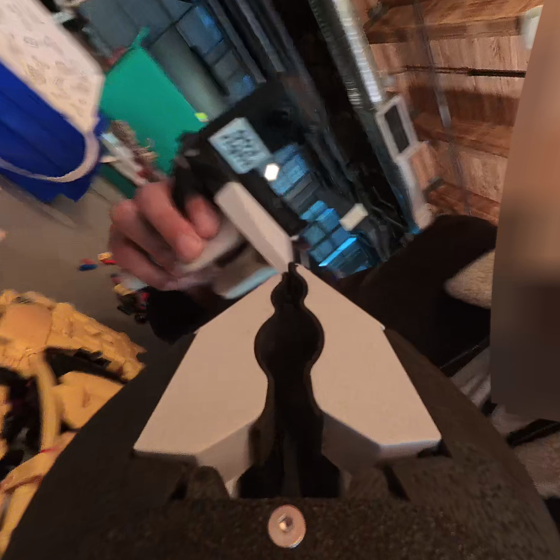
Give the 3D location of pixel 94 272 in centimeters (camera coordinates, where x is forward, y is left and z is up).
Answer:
(38.7, 21.2, 0.5)

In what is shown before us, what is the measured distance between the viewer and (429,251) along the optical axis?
38.9 cm

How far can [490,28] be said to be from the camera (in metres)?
2.487

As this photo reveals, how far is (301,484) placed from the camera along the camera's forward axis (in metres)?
0.323

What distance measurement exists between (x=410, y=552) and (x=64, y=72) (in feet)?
2.018

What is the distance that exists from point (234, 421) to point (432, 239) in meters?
0.399

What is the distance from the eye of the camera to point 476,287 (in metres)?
0.303

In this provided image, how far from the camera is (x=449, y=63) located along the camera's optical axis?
11.481 ft

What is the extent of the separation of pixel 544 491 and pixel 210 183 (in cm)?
31.3

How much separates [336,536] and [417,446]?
2.6 cm

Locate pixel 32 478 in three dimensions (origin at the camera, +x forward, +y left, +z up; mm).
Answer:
(123, 94, -77)

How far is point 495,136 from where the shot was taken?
3.380m

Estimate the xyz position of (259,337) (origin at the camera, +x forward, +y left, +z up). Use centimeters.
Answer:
(9.3, 0.5, -1.7)

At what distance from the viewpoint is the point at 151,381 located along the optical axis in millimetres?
79

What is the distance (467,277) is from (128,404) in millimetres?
337

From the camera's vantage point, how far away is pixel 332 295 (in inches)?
4.36

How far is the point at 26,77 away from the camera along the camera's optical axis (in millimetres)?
407

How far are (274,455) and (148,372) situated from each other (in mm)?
302
